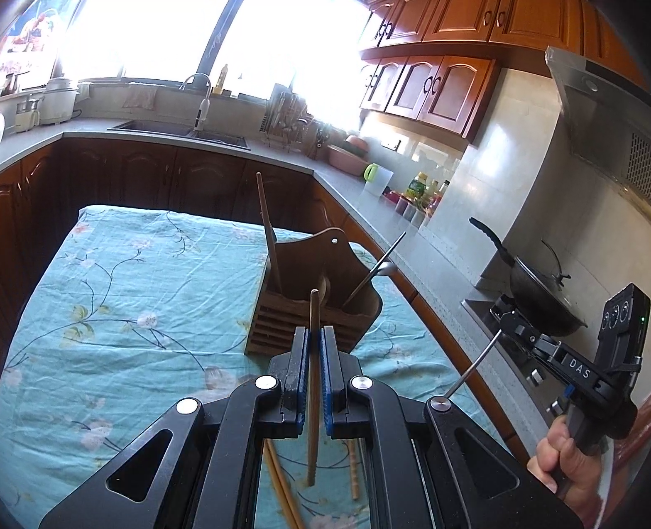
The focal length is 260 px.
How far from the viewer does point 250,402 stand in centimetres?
6.3

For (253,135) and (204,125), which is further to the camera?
(253,135)

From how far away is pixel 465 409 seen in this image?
37.6 centimetres

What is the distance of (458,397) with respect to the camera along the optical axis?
40.0cm

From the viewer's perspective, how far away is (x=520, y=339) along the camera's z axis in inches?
6.81

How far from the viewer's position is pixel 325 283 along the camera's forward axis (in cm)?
29.7

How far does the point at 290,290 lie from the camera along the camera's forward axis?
12.71 inches

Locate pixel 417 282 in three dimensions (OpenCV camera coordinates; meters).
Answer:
(0.246, 0.048, 0.650)

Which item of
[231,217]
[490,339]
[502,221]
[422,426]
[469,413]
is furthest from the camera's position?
[231,217]

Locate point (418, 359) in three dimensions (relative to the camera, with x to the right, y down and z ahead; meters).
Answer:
(0.184, 0.184, 0.454)

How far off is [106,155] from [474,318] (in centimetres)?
161.6

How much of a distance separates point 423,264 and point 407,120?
34.59 inches

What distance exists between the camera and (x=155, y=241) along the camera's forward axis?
428mm

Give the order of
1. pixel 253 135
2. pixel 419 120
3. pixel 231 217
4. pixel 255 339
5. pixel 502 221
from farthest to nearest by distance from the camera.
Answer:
1. pixel 253 135
2. pixel 231 217
3. pixel 419 120
4. pixel 502 221
5. pixel 255 339

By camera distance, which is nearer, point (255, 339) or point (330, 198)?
point (255, 339)

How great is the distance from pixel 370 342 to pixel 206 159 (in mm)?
1118

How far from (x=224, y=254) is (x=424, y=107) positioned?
110.6 cm

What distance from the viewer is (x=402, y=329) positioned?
0.518m

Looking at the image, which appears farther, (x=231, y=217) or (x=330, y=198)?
(x=231, y=217)

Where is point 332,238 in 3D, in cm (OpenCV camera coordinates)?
(0.9, -3.2, 32.0)

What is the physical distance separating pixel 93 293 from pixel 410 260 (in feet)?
2.503

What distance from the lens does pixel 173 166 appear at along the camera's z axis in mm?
1024

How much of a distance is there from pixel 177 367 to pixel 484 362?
1.843 feet
